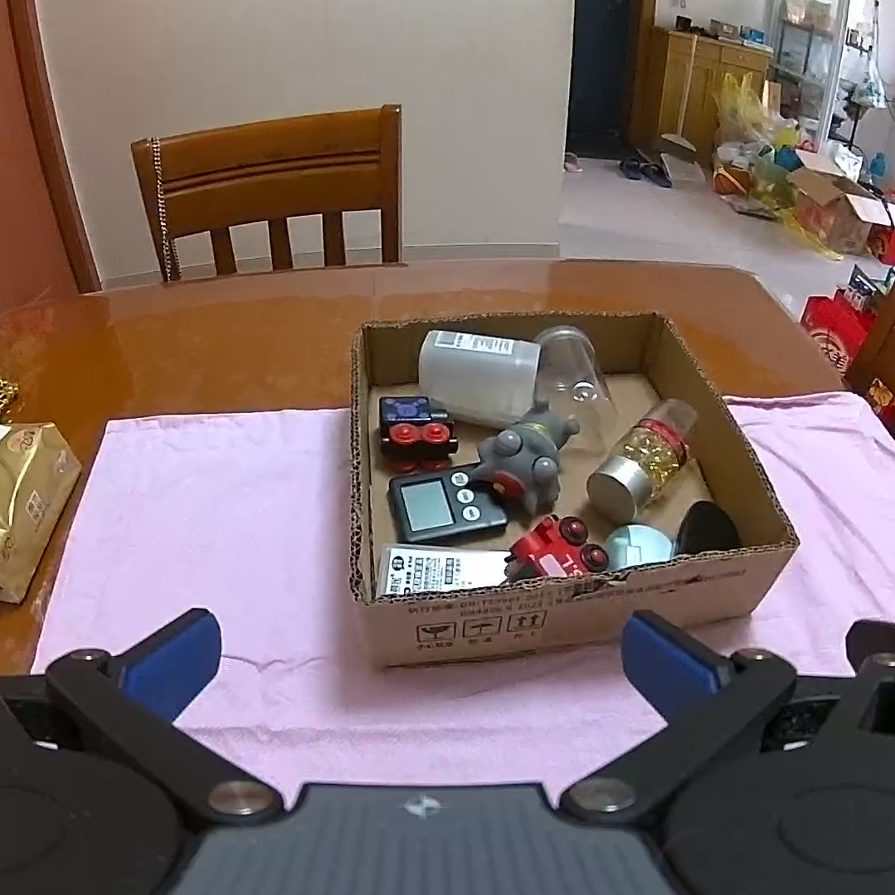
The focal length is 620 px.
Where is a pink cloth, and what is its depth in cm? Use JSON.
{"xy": [228, 515], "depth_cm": 41.5}
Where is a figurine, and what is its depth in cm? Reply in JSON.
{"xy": [518, 459], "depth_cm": 37.5}
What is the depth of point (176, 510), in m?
0.418
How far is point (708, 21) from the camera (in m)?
2.753
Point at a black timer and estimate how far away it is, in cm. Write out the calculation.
Location: (435, 508)
Opposite edges: (392, 514), (493, 497)
Span in the image = sqrt((493 - 392)**2 + (514 - 497)**2) = 102 px
True span ~ 6.4 cm
Depth = focal length * true span / span in the image = 620 * 6.4 / 102 = 38.9 cm
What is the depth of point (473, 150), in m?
1.929
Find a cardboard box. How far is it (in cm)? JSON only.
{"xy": [522, 616], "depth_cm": 30.6}
